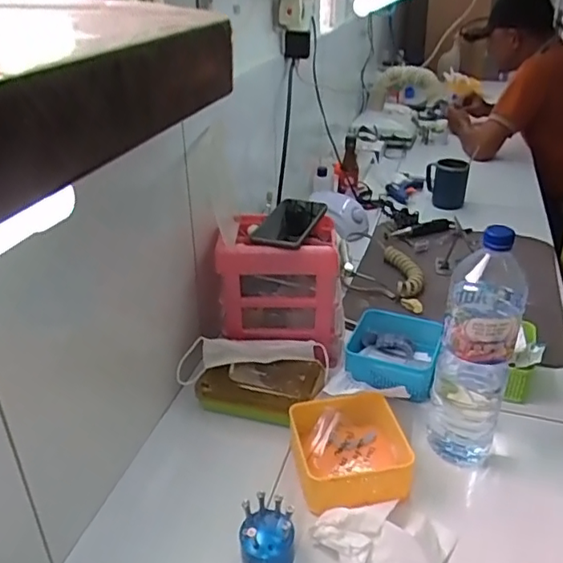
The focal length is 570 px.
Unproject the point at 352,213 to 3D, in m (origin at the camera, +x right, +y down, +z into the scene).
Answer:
(0.166, -0.158, 1.341)

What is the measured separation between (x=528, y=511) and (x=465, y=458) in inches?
3.71

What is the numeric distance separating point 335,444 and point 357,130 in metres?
1.395

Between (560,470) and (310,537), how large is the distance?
1.122ft

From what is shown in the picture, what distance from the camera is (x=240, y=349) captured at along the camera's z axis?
85.1 cm

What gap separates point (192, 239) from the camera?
32.77 inches

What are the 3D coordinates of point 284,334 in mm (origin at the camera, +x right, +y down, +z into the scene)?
(4, 82, 884)

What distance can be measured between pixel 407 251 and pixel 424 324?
37.7 centimetres

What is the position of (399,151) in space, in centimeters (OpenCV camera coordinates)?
(39.3, -43.0, 190.5)

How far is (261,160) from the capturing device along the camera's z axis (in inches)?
49.98

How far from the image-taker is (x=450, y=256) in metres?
1.188

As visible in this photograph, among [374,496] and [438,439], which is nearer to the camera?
[374,496]

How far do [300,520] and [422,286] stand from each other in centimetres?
52.0

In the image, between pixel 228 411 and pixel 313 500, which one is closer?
pixel 313 500

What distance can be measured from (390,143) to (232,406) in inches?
52.94

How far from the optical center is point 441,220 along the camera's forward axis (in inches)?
52.80

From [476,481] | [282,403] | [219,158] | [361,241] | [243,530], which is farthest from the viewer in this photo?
[361,241]

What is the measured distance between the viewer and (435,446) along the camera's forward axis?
2.500 feet

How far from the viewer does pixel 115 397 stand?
84.5 cm

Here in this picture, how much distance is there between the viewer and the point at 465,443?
2.478 ft

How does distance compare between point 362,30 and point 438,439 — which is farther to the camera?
point 362,30

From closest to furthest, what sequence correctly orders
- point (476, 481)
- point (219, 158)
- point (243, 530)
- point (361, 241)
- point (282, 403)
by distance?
point (243, 530), point (476, 481), point (282, 403), point (219, 158), point (361, 241)

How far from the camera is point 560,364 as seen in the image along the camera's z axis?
0.913 meters
